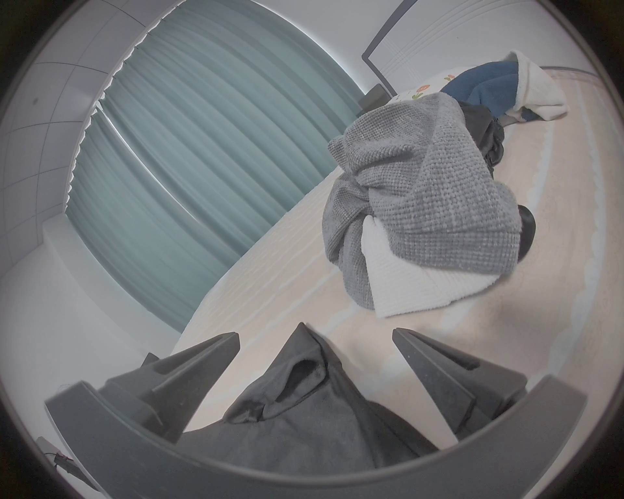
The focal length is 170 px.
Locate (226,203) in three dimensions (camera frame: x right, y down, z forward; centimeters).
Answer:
(-69.6, -37.5, 125.5)

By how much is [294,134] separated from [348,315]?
4.355 ft

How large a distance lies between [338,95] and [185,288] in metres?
2.34

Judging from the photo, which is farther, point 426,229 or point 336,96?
point 336,96

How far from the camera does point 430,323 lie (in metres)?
0.10

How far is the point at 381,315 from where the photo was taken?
0.12 meters

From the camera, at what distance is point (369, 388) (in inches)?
3.83

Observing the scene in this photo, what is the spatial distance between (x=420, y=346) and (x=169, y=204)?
1.76 metres

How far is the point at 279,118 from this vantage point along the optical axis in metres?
1.04

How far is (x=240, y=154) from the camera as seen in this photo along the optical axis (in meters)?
1.11

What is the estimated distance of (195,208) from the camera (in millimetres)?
1231

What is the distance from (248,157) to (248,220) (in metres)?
0.50

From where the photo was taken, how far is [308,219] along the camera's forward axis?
20.84 inches

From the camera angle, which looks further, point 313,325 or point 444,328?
point 313,325

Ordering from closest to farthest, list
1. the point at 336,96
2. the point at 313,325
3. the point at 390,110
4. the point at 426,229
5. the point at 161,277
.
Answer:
the point at 426,229, the point at 390,110, the point at 313,325, the point at 336,96, the point at 161,277

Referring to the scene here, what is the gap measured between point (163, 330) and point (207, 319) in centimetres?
204.0

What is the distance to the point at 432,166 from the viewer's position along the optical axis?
3.01 inches

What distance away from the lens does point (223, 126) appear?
1.00 metres

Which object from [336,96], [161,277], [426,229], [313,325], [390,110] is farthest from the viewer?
[161,277]

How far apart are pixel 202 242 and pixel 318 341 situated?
1.57 metres

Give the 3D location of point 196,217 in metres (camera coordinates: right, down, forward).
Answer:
(-0.995, -0.277, 1.264)

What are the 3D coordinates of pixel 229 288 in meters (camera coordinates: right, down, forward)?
(-0.362, 0.171, 0.690)

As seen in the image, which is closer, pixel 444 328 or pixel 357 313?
pixel 444 328
